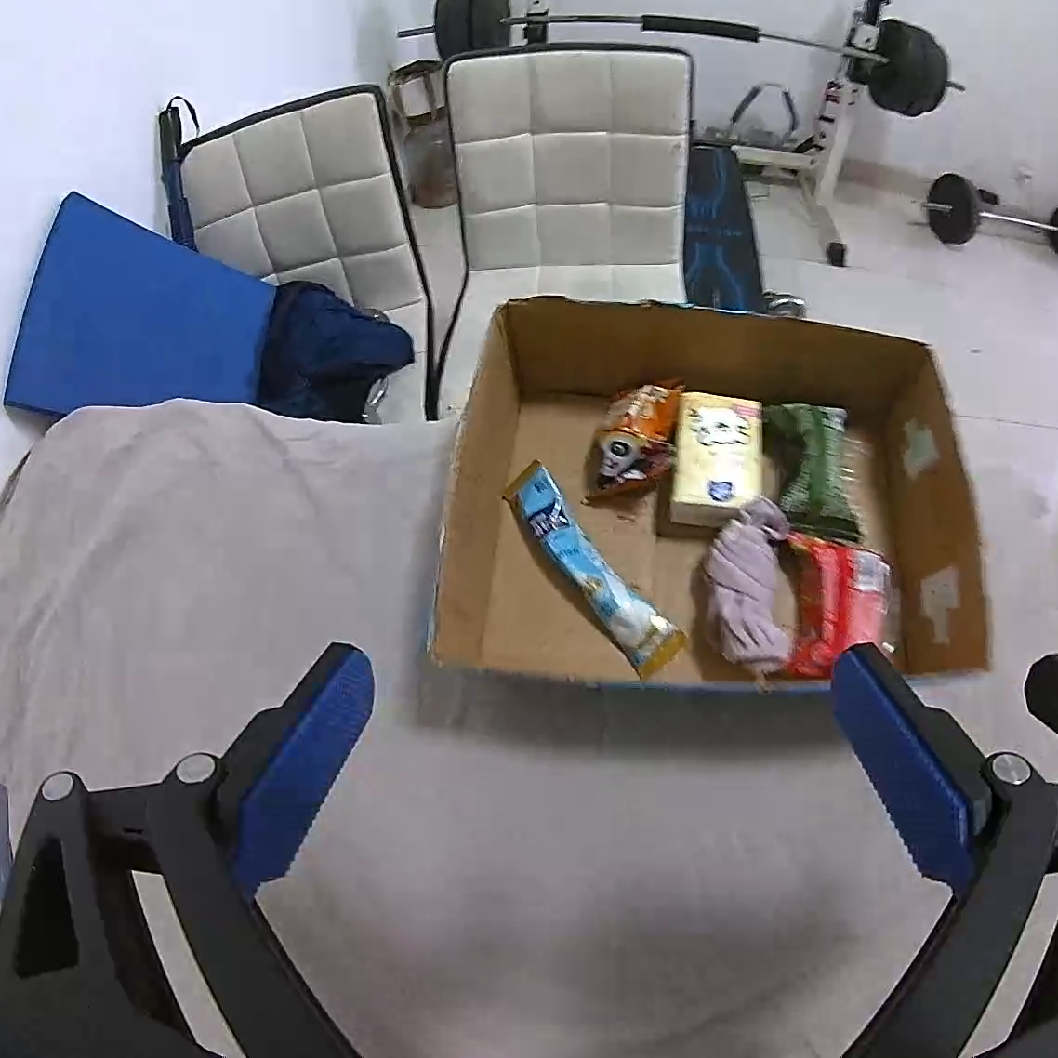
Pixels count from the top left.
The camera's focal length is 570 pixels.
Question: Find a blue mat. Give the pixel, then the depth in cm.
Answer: <129, 315>, 54.8 centimetres

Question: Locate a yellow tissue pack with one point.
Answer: <717, 455>

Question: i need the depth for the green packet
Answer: 39.4 centimetres

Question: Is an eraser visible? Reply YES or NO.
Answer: NO

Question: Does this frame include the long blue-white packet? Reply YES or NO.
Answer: YES

